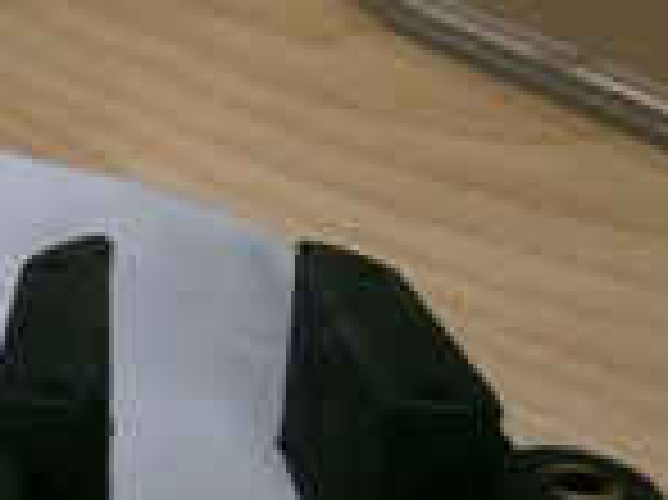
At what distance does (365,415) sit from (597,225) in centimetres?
13.0

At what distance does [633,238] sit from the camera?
19.8 cm

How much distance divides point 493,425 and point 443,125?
0.456ft

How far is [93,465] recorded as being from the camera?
7.2cm

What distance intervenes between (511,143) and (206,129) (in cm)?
6.0

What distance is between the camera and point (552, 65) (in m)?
0.220

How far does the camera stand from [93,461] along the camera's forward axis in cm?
7.2

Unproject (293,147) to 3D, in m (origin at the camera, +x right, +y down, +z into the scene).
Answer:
(-0.009, -0.020, 0.202)

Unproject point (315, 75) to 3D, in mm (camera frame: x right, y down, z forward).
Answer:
(-5, -37, 214)

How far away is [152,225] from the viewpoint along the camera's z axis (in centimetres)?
17.8

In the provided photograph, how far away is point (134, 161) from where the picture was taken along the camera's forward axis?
0.196 meters

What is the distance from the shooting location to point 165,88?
0.208 meters

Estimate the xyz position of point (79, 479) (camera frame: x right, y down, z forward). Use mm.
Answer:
(-19, 17, 71)

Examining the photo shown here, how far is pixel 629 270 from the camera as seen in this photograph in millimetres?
194

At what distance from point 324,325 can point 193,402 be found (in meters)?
0.073

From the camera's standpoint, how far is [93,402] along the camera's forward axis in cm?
7.2
